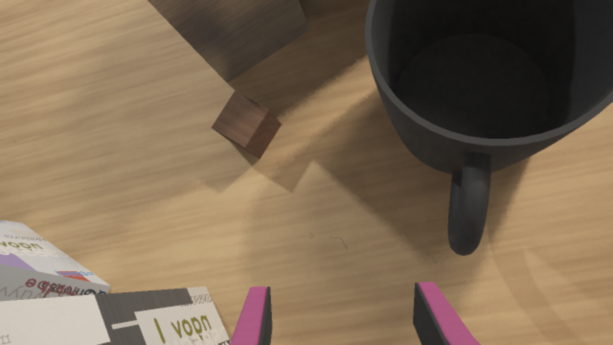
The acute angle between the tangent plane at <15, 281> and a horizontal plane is 65°.
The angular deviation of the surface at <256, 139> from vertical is 1°.
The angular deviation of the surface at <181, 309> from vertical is 0°.
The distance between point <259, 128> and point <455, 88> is 10.7 cm.
